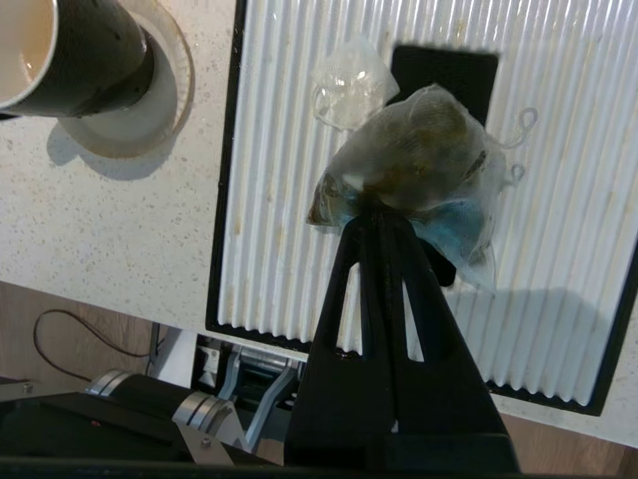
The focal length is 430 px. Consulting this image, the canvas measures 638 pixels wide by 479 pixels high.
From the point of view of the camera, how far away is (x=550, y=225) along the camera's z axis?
0.822ft

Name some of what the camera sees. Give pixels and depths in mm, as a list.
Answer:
- black cup (15, 53): 269 mm
- grey-green tea bag (414, 159): 107 mm

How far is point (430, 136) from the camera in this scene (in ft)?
0.347

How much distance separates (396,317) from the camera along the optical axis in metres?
0.090

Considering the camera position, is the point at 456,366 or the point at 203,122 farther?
the point at 203,122

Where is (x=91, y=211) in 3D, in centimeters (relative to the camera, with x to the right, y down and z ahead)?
(-17.5, -2.2, 34.0)

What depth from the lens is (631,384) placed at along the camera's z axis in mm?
262

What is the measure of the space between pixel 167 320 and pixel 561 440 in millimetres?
1157

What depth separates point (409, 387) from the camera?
7.5 centimetres

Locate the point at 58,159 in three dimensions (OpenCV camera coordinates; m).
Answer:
(-0.200, -0.061, 0.340)

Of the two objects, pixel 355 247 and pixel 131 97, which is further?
pixel 131 97

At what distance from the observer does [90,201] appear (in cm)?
33.9

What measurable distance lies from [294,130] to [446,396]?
0.732ft

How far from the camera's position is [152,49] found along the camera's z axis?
12.14 inches

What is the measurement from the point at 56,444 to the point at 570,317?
47.3 centimetres

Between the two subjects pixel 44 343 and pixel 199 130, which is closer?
pixel 199 130

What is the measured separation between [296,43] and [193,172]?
0.384 feet

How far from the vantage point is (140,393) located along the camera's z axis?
557 millimetres
